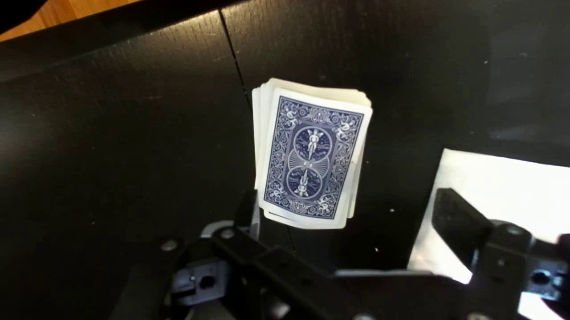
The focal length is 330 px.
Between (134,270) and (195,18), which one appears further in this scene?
(195,18)

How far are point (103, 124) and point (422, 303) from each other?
25.7cm

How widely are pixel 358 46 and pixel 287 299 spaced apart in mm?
160

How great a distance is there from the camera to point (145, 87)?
0.235m

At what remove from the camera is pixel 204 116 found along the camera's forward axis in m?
0.235

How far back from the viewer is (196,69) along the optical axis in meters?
0.222

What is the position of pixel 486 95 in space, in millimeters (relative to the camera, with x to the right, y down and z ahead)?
(117, -39, 191)

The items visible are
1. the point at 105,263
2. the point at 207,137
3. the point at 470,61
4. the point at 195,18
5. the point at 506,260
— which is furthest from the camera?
the point at 105,263

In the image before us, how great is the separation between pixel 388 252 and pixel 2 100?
333 mm

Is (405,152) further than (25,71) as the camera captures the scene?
No

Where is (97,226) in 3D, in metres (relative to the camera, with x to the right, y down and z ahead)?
(-0.176, 0.060, 0.304)

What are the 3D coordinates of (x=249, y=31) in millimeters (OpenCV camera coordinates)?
(-24, -82, 205)

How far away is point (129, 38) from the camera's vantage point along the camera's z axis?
0.731 ft

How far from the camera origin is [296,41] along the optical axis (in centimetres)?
20.1

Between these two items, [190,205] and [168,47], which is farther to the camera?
[190,205]

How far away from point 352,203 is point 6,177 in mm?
315

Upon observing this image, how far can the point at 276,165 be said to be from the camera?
237mm

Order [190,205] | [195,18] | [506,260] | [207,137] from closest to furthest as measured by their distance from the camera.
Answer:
1. [506,260]
2. [195,18]
3. [207,137]
4. [190,205]

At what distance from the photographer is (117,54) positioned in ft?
0.753

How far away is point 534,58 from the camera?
179 mm

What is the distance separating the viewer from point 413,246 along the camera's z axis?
0.240 m

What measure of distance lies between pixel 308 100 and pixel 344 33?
0.046 metres
